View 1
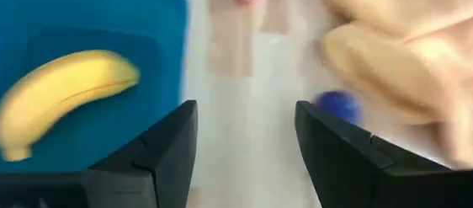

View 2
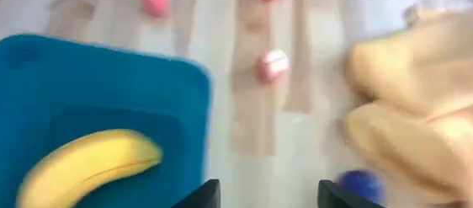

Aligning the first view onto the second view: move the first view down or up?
down
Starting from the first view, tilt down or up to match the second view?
up
